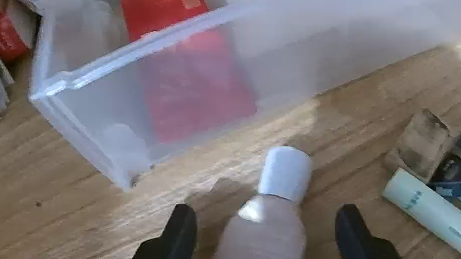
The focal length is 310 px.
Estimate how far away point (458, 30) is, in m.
0.188
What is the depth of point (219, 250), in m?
0.112
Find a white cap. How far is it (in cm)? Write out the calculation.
Location: (286, 168)
Edges: (263, 167), (310, 179)
Size in pixels = √((310 − 263)² + (179 − 167)²) = 49 px
True size ≈ 2.0 cm
Depth = focal length × true size ÷ size in pixels = 310 × 2.0 ÷ 49 = 12.7 cm
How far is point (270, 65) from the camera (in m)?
0.131
